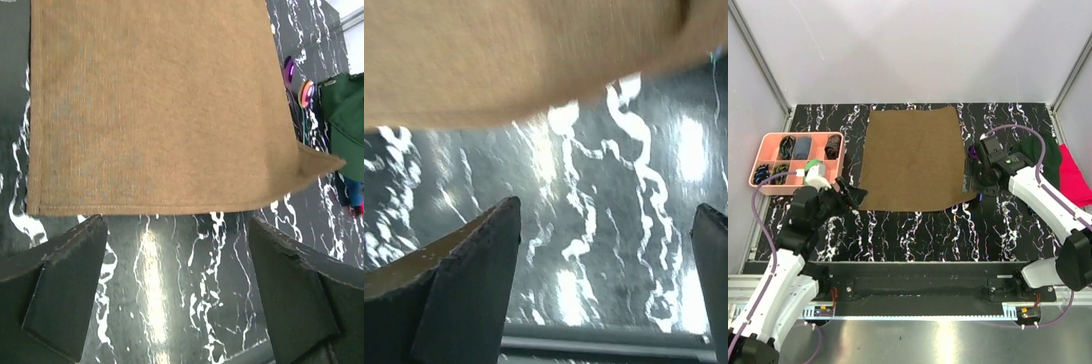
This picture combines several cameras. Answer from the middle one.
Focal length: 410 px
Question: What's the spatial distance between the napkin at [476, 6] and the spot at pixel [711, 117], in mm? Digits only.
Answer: 156

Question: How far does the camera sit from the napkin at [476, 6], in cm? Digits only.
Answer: 24.9

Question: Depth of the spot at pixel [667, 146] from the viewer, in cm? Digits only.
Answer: 25.3

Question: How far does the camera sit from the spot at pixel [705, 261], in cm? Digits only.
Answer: 12.5

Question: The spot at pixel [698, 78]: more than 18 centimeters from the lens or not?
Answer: yes

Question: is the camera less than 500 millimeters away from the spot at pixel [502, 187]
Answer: yes

